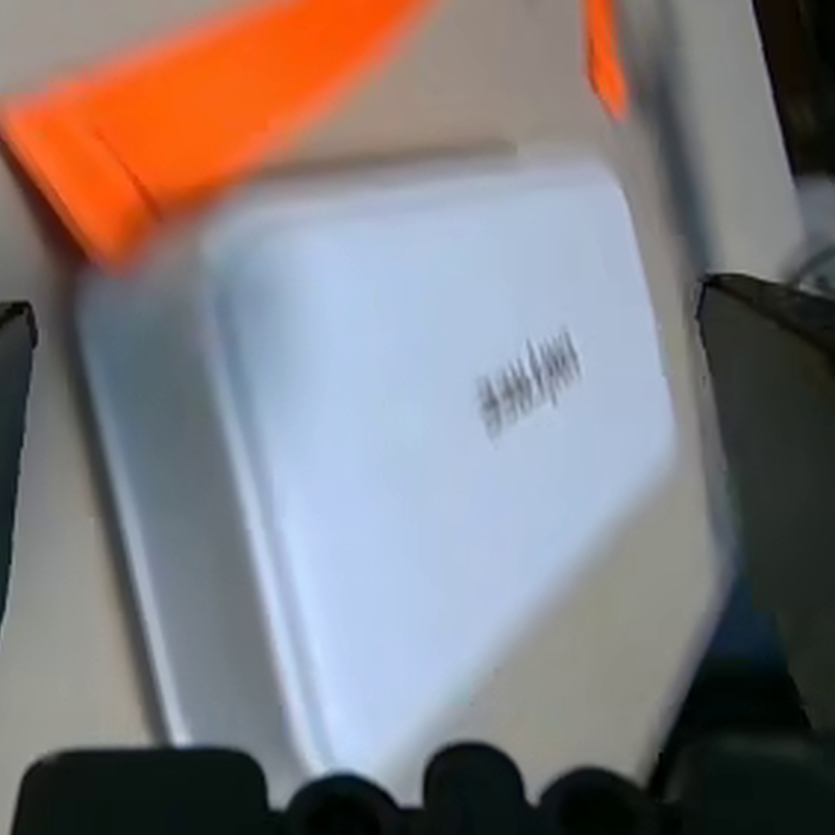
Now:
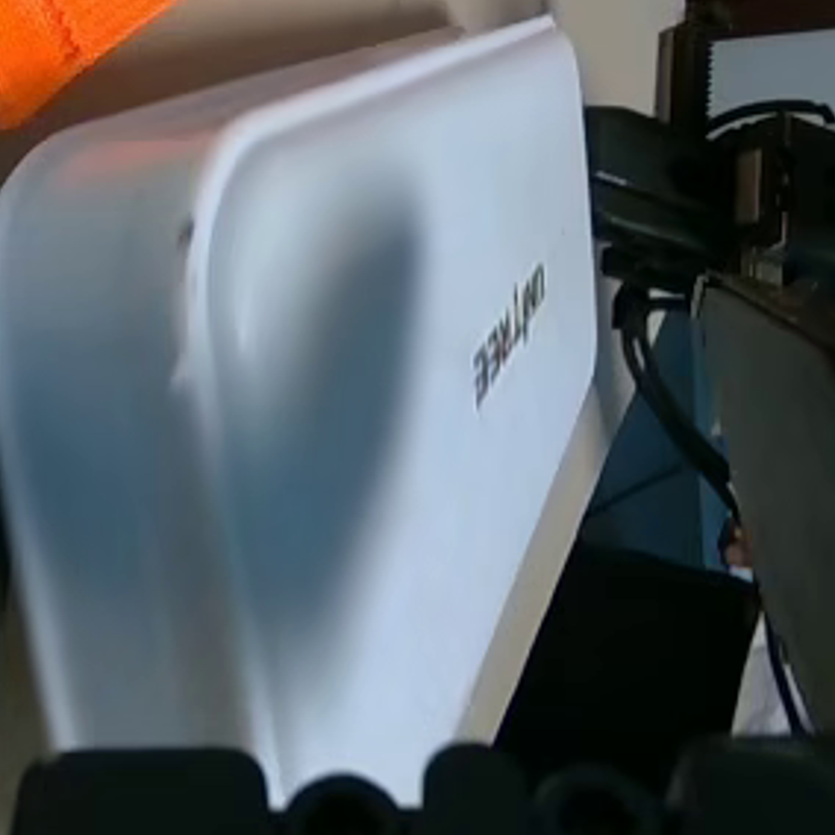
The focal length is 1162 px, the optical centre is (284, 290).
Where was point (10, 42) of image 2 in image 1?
[100, 209]
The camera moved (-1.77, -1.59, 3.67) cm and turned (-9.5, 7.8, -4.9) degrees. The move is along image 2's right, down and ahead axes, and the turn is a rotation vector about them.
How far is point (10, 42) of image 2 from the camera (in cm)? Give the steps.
Match in image 1: (100, 209)
Lens distortion: small
Without the rotation = (100, 209) rotated by (9.5, -7.8, 4.9) degrees = (-58, -18)
Disparity in x = -58 - 10 = -68 px
Pixels from centre = -58 - 284 = -342 px
Depth = (focal length × move right - pixels from centre × move ahead) / disparity = (1162 × (-1.77) - (-342) × 3.67) / (-68) = (-2056.74 - (-1255.14)) / (-68) = -801.6 / (-68) = 11.8 cm
